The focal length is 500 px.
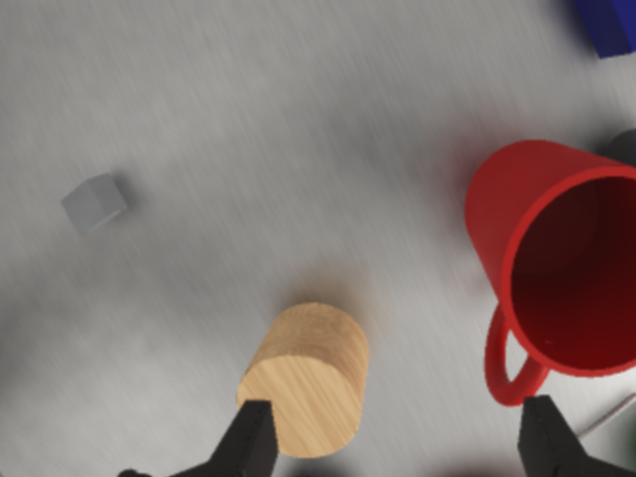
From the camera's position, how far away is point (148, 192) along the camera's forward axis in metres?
0.26

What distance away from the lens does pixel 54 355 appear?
0.979 feet

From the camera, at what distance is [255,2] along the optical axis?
0.22m

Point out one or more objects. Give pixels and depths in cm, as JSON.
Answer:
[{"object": "cylinder", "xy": [311, 378], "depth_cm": 20.5}, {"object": "mug", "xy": [579, 263], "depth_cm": 21.7}, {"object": "hex key", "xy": [608, 416], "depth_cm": 24.2}]

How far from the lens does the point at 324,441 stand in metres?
0.21

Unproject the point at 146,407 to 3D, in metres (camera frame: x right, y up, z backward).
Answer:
(-0.113, -0.104, -0.296)

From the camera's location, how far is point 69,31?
0.24m

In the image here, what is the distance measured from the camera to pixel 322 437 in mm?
213

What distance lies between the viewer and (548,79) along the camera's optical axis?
208 millimetres

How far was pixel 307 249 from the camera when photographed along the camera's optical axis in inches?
9.84
